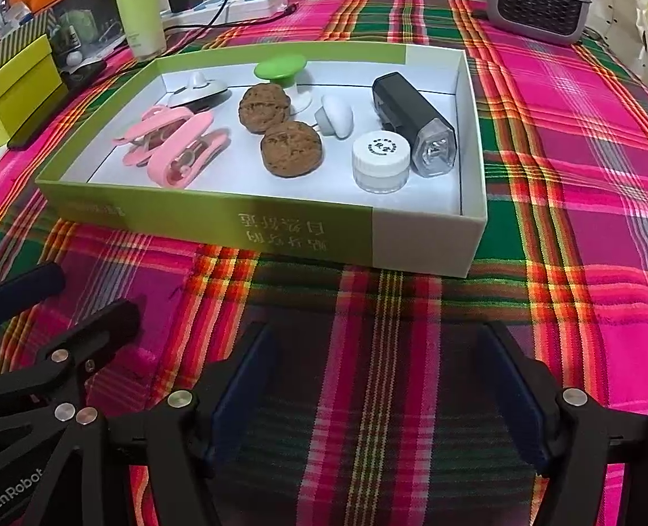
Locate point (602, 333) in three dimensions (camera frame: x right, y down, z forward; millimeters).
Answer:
(108, 31, 104)

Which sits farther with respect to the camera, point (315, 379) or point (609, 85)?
point (609, 85)

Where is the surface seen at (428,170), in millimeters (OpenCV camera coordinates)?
(48, -43, 154)

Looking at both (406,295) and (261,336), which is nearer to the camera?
(261,336)

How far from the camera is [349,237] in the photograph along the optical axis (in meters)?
0.122

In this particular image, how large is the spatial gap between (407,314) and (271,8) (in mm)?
417

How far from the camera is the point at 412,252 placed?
121mm

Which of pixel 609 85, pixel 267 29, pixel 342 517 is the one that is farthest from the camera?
pixel 267 29

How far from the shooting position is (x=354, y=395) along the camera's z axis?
0.367 ft

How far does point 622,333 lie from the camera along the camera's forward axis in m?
0.102

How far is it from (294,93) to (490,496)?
0.229 meters

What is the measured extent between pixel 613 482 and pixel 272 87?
9.64 inches

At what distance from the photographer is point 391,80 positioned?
169mm

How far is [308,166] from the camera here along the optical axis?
0.163 meters

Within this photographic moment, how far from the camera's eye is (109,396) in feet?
0.389

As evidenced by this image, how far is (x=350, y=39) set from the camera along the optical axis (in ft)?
0.912

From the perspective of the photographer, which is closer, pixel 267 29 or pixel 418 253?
pixel 418 253

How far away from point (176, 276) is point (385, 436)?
0.108 metres

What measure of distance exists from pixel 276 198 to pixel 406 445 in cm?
9.1

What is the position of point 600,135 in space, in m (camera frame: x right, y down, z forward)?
(0.186, -0.085, 0.171)

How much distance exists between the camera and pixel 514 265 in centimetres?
12.8

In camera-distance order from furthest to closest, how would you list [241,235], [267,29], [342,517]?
[267,29] → [241,235] → [342,517]

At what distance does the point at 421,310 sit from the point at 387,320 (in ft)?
0.044
